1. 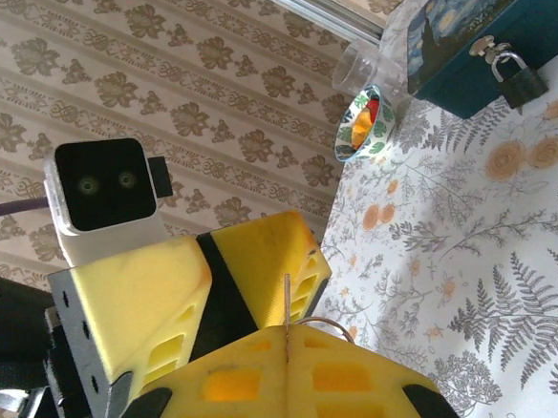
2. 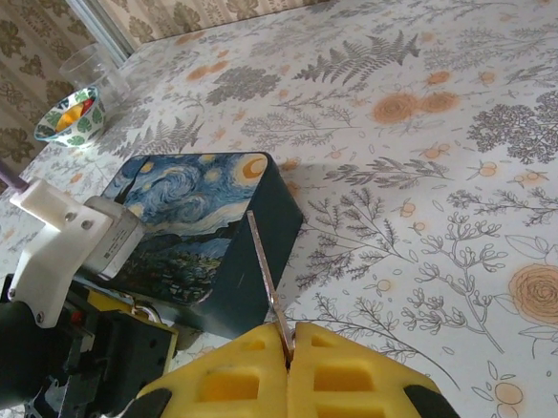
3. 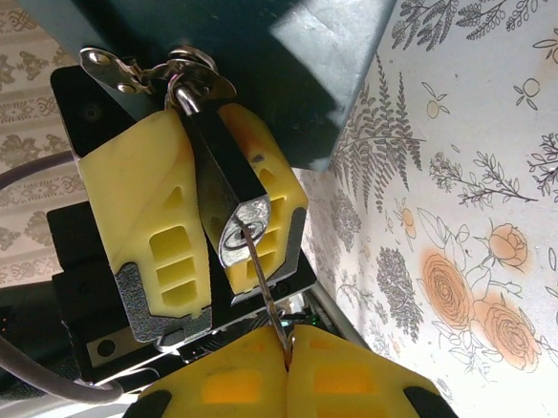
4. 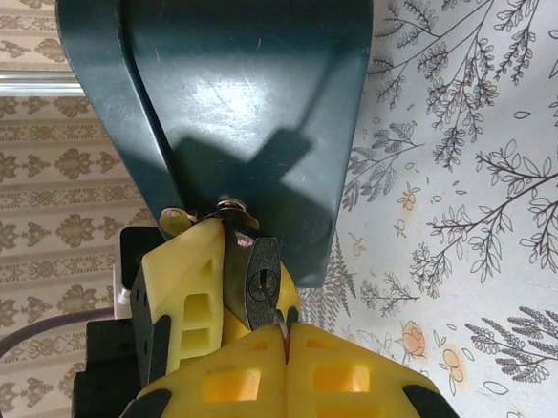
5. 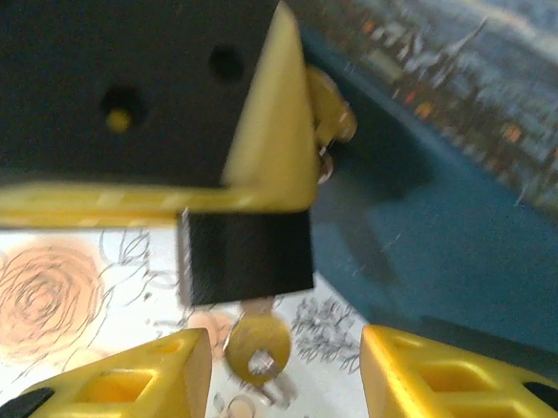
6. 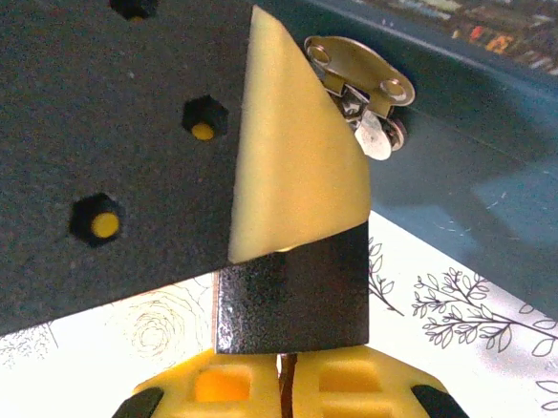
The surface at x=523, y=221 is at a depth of 7.9 centimeters.
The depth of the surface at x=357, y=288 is 7.8 centimeters.
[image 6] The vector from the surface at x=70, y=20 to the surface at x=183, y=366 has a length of 6.0 centimeters.
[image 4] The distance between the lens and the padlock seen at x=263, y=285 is 12.6 centimeters.
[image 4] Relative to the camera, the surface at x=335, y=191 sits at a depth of 14.4 centimeters.
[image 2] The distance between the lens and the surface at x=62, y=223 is 21.9 centimeters.
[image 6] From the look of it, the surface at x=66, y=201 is 4.0 centimeters from the camera.
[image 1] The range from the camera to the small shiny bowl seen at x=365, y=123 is 55.0 centimeters.
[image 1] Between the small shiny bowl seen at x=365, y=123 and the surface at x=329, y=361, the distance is 51.6 centimeters.
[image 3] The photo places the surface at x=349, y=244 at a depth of 32.5 centimeters.
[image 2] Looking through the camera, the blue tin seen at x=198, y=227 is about 25.9 centimeters away.
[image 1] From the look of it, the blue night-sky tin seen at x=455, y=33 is 35.2 centimeters from the camera.
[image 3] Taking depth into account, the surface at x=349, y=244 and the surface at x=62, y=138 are 59.6 centimeters apart.
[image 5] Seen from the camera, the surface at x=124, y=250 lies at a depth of 13.5 centimeters.
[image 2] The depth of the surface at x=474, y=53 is 37.9 centimeters.
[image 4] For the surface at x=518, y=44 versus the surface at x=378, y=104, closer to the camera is the surface at x=518, y=44.
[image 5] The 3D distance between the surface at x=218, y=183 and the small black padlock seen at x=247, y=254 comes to 1.7 centimeters.
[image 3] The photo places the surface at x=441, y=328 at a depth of 20.2 centimeters.
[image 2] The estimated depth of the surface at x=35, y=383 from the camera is 19.7 centimeters.
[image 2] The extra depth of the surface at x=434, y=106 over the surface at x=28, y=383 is 16.1 centimeters.
